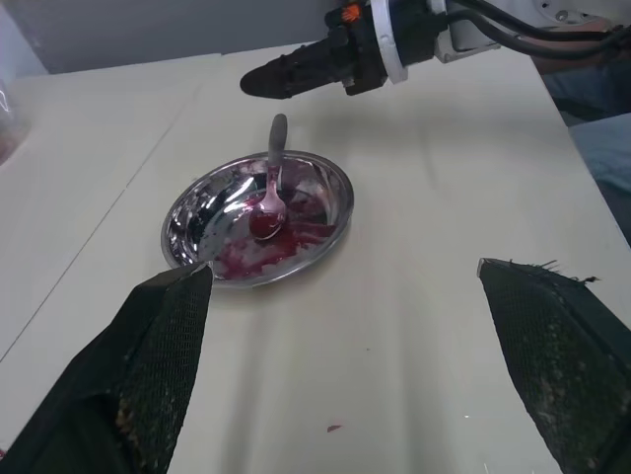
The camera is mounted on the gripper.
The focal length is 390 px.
Prompt: What depth would a depth sensor at the camera report for the spot at (596, 374) in centimeters?
Response: Its depth is about 6.1cm.

Prompt: depth of the spot at (499, 313)
Measure in centimeters.
Response: It's 9.2cm away.

Prompt: What's the depth to the spot at (355, 213) in centimeters?
Response: I'd say 28.8cm.

Prompt: What's the camera depth reading for the spot at (164, 397) in centimeters?
Response: It's about 7.0cm away.

Prompt: Camera distance of the spot at (587, 325) in centimeters?
Response: Depth: 6.4cm.

